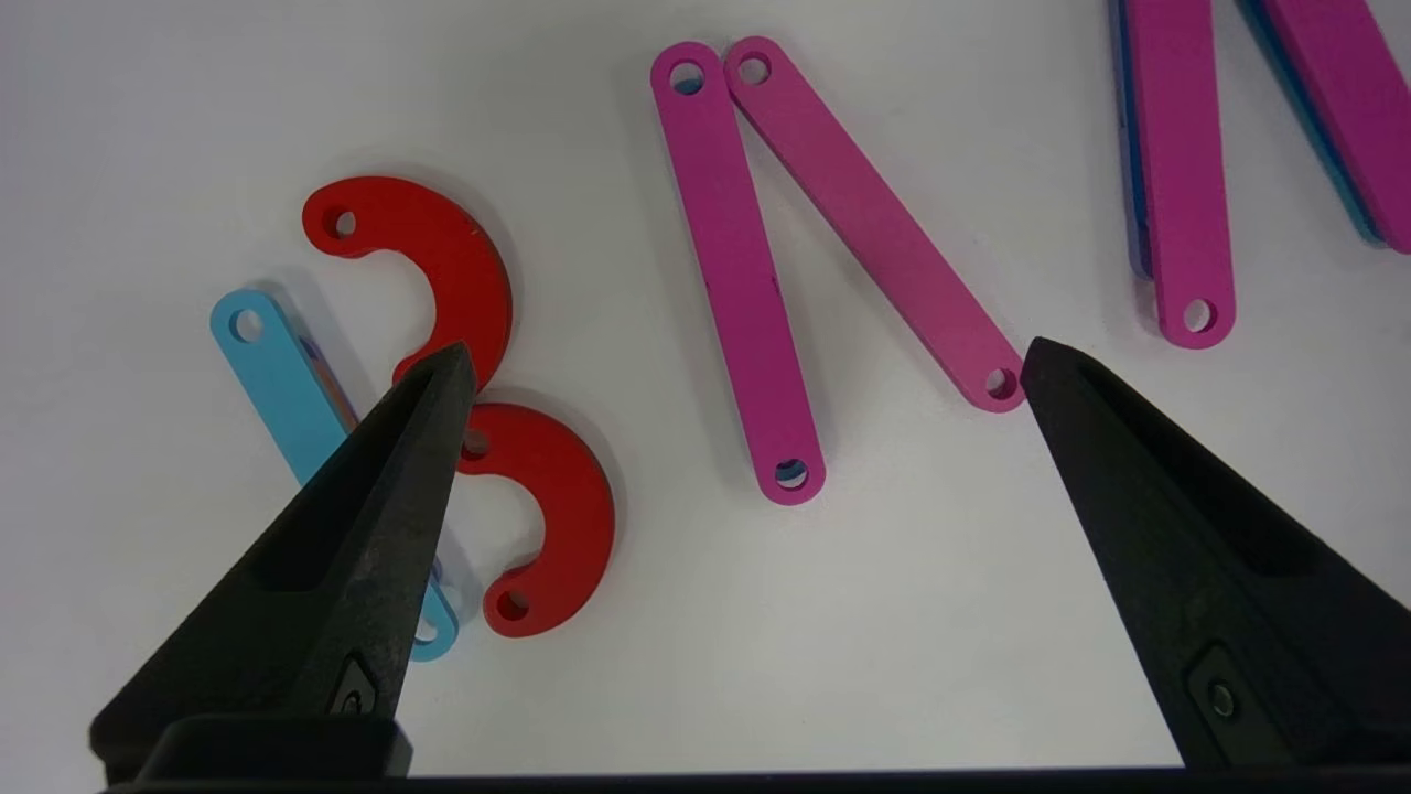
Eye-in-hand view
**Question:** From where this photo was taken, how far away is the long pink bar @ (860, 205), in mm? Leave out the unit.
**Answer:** 198

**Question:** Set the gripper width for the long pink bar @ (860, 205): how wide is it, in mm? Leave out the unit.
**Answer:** 19

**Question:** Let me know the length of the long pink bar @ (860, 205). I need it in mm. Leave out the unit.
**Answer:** 128

